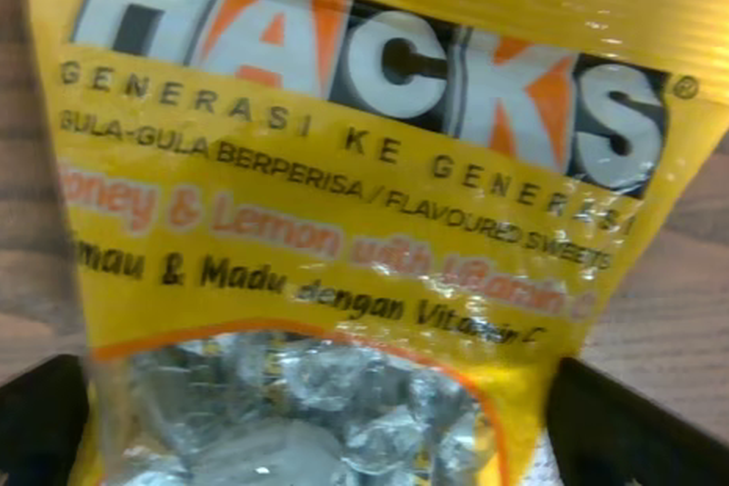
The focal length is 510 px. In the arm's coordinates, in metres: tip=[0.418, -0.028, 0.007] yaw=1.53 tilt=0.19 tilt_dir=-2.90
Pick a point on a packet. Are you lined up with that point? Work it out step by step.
Packet: pixel (391, 116)
Going straight down, the gripper lands at: (308, 384)
Gap right in the image ≈ 0.013 m
Gap up in the image ≈ 0.051 m
Image right, in the arm's axes = (cos(yaw), sin(yaw)) = (cos(1.53), sin(1.53)) = (0.041, 0.999)
Image up, in the arm's axes = (-sin(yaw), cos(yaw)) = (-0.999, 0.041)
Move = gap right × image right + gap up × image up = 0.013 × (0.041, 0.999) + 0.051 × (-0.999, 0.041) = (-0.050, 0.015) m
New position = tip + move = (0.418, -0.028) + (-0.050, 0.015) = (0.368, -0.013) m
Length of the move = √((-0.050)² + 0.015²) = 0.052 m
Lined up (within 0.02 m)? 0.052 ≥ 0.02, so no
